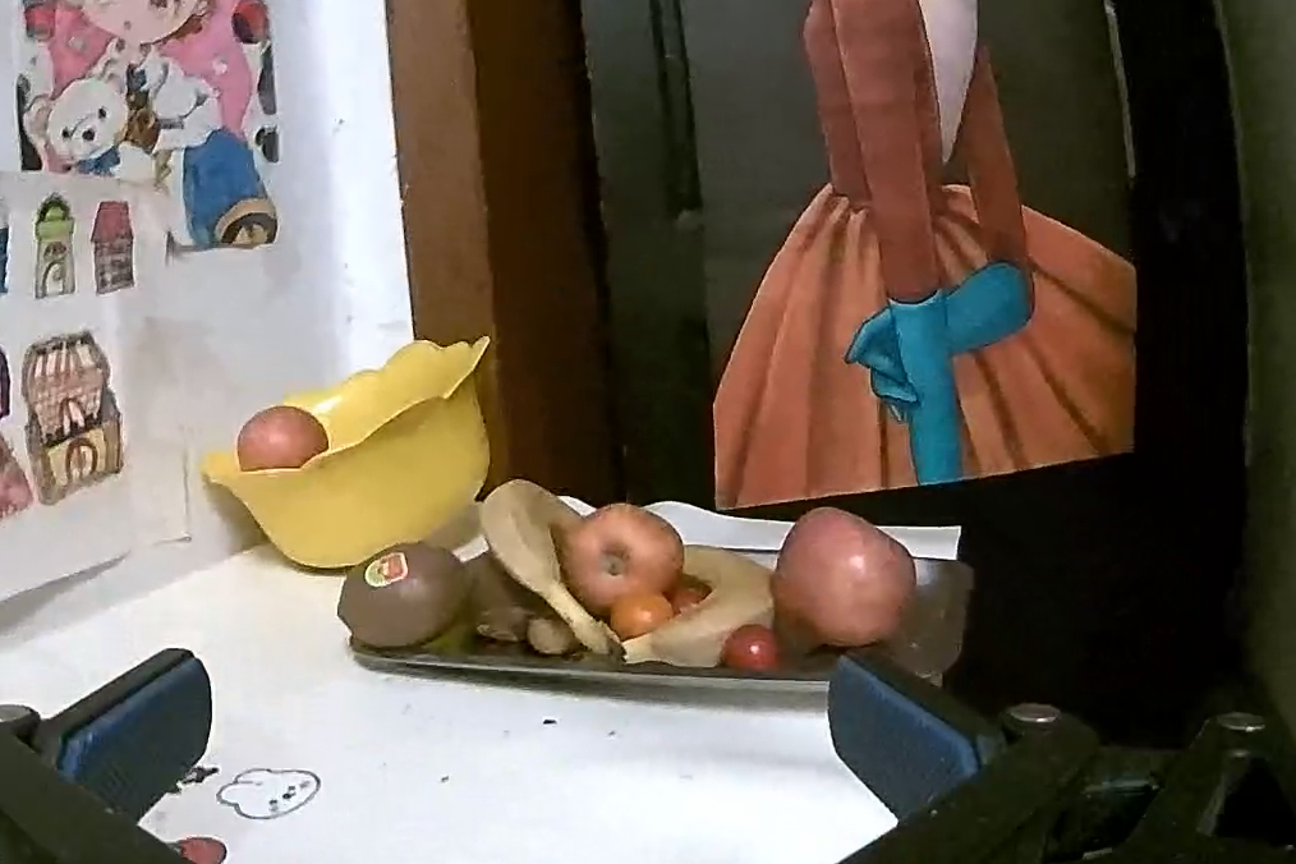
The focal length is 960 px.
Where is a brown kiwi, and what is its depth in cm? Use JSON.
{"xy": [405, 593], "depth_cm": 45.3}
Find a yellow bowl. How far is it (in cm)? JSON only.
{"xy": [405, 460], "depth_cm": 59.6}
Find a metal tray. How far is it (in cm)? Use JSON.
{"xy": [931, 639], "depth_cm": 39.7}
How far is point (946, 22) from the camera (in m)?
0.959
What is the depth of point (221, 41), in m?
0.687
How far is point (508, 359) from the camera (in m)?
0.809
